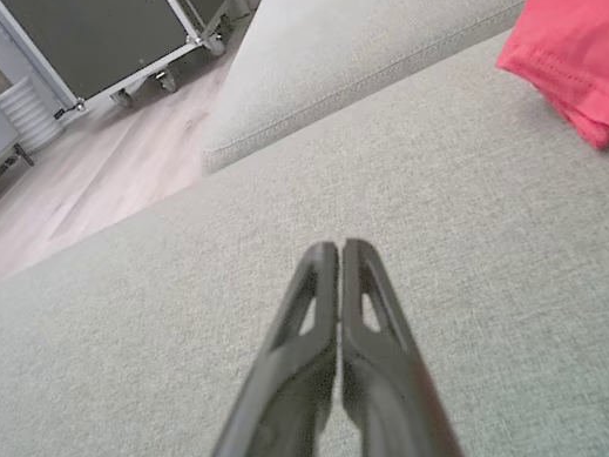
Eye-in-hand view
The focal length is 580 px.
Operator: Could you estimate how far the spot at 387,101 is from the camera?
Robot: 42.3 centimetres
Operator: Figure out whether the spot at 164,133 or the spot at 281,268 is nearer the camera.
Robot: the spot at 281,268
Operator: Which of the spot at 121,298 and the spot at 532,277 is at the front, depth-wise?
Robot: the spot at 532,277
